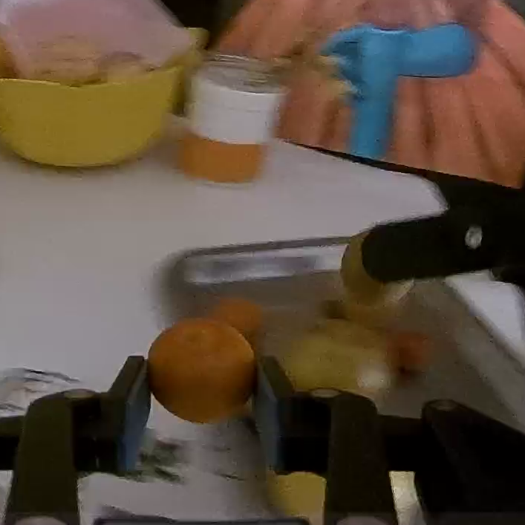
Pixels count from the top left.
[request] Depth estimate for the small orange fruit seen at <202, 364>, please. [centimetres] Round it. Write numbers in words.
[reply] Thirteen centimetres.
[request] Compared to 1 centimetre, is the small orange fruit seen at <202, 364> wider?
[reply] Yes.
